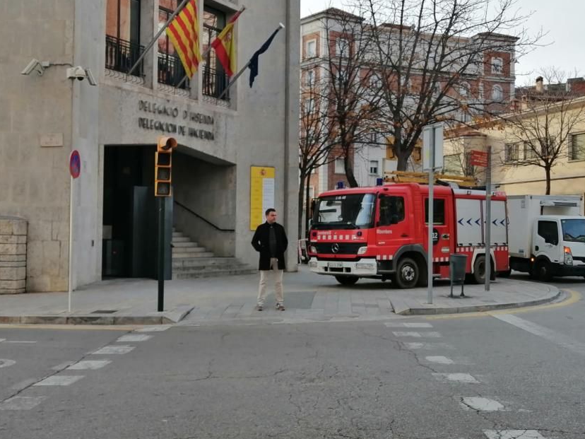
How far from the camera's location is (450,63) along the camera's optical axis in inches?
961

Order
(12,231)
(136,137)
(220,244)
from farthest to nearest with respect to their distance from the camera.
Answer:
(220,244)
(136,137)
(12,231)

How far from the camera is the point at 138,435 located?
16.0ft

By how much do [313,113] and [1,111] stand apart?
65.4 feet

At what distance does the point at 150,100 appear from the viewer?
729 inches

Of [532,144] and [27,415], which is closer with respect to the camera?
[27,415]

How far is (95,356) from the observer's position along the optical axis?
8.13m

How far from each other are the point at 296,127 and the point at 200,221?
14.8ft

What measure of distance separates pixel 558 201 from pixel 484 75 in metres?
6.51

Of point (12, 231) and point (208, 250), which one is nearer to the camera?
point (12, 231)

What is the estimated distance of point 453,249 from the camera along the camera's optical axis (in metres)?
18.0

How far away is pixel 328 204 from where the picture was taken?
1739 centimetres

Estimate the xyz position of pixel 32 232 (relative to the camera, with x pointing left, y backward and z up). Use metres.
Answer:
(5.89, -15.39, -0.30)

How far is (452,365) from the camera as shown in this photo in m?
7.56

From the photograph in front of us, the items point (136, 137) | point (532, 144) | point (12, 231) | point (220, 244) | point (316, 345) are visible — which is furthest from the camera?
point (532, 144)

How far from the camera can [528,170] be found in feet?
150

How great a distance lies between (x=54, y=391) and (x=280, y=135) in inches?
684

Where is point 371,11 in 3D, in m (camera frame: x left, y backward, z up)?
(-2.90, -25.28, 7.66)

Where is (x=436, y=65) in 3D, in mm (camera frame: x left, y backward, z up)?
(-5177, -24722, 5548)

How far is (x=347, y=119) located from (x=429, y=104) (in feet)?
12.2

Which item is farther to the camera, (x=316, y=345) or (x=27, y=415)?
(x=316, y=345)

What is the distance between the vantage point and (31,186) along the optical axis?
15427mm

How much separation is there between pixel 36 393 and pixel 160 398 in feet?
3.93
